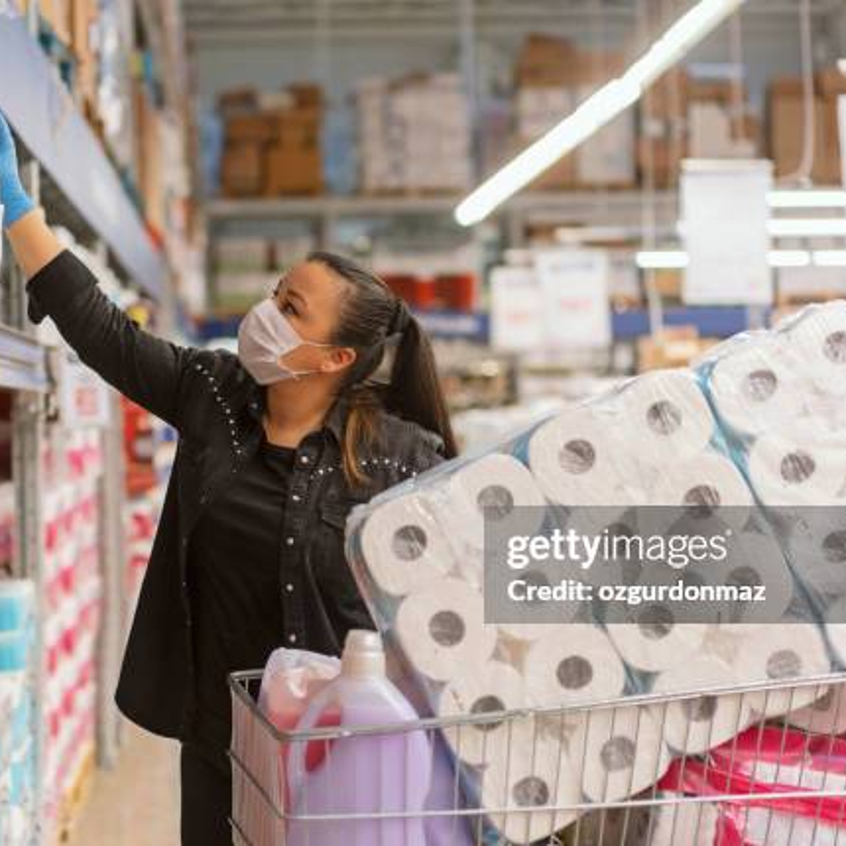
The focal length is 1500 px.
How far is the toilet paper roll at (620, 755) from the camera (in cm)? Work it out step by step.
Edges: (570, 753), (670, 754)
Actual size ~ 11.8 cm
Apparent size = sqrt((670 - 570)**2 + (754 - 753)**2) = 100 px
Distance = focal length * actual size / apparent size = 1500 * 11.8 / 100 = 177.0 cm
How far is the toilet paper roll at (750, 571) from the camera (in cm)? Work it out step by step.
Edges: (755, 532), (755, 622)
Actual size ~ 10.8 cm
Apparent size = 622 - 532 = 90 px
Distance = focal length * actual size / apparent size = 1500 * 10.8 / 90 = 180.0 cm
